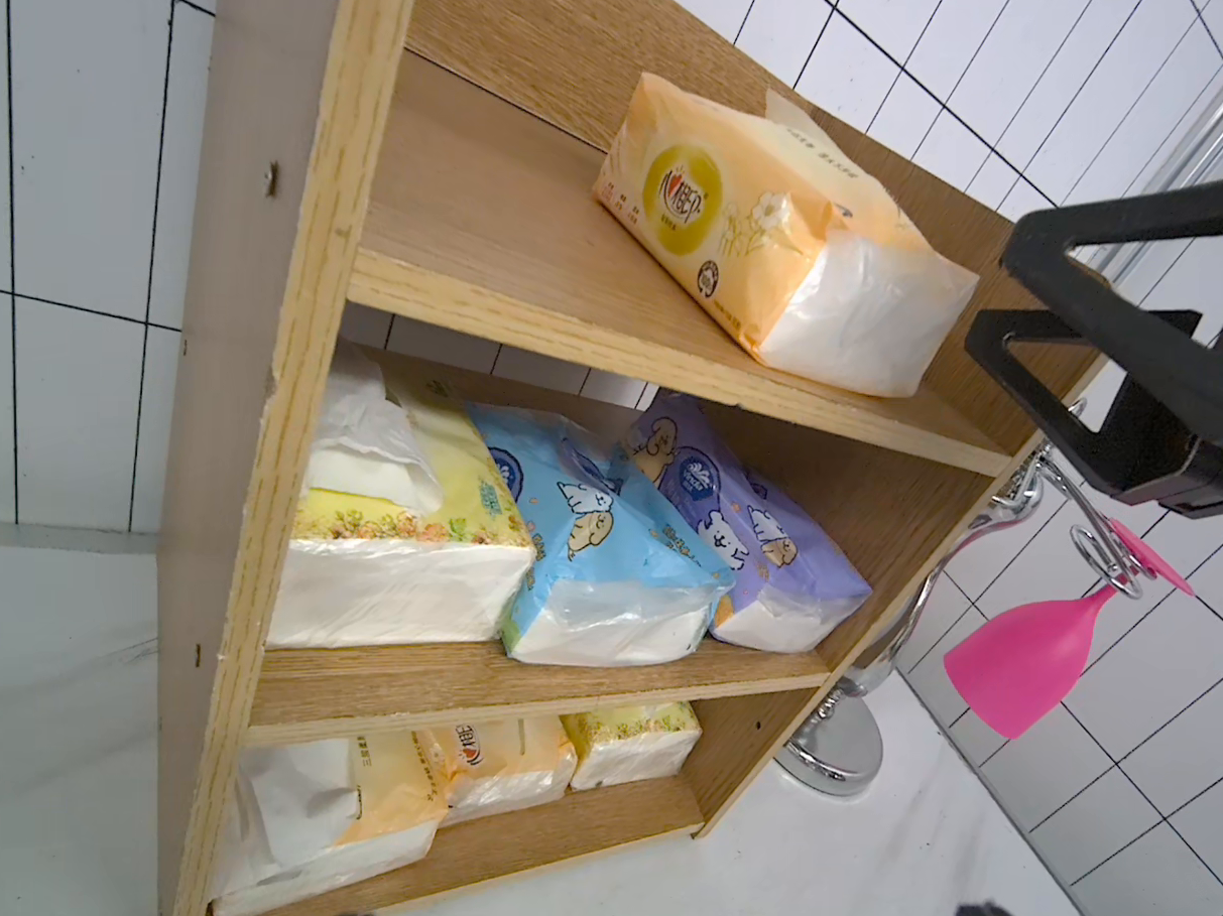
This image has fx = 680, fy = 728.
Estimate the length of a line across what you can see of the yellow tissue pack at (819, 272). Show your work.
Real size ≈ 15.0 cm
Edges: (633, 97), (923, 371)
Size in the image = sqrt((923 - 633)^2 + (371 - 97)^2) = 399 px
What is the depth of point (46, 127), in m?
0.32
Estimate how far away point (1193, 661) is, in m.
0.65
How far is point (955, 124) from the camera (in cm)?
54.3
